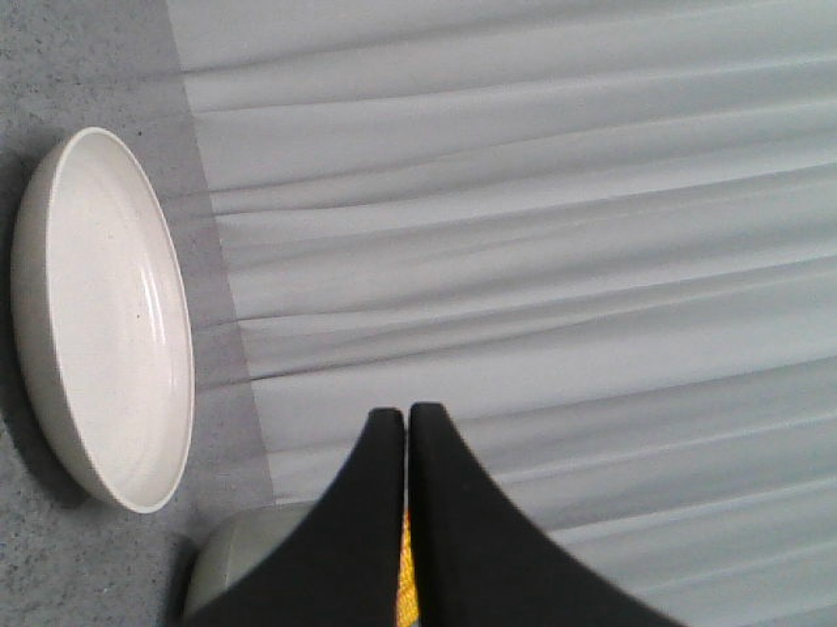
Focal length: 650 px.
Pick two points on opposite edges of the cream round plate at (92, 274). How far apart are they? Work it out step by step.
Real size ≈ 17.3 cm
Endpoints: (70, 139), (132, 510)
Size in the image = √((132 - 70)² + (510 - 139)²) = 376 px
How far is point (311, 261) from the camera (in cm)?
79.7
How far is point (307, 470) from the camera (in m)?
0.890
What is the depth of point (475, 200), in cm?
77.1
